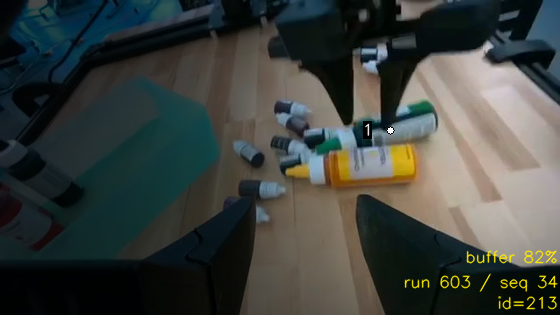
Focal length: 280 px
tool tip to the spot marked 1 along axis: 17.0 cm
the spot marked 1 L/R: right
